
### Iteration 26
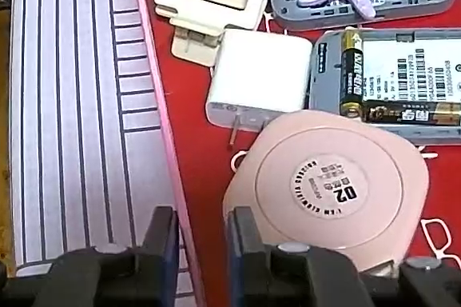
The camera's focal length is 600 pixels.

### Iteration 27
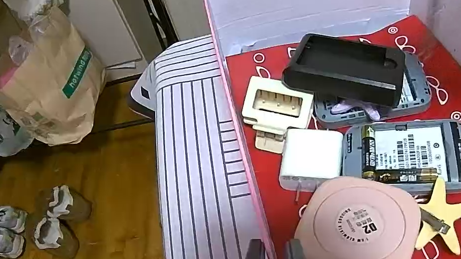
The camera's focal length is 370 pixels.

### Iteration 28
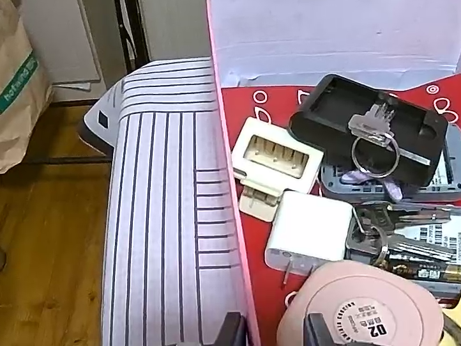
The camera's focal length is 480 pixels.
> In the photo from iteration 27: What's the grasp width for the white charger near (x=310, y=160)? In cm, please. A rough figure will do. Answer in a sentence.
My estimate is 4 centimeters.
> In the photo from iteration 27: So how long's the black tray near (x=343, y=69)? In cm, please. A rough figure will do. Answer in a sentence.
I make the black tray near (x=343, y=69) about 9 centimeters.
